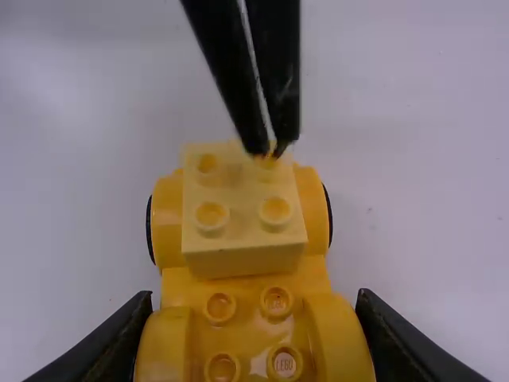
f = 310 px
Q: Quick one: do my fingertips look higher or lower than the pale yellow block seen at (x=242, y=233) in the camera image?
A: lower
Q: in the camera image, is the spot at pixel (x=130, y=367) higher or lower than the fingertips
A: lower
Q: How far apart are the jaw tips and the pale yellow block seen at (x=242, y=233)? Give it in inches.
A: ~1.1 in
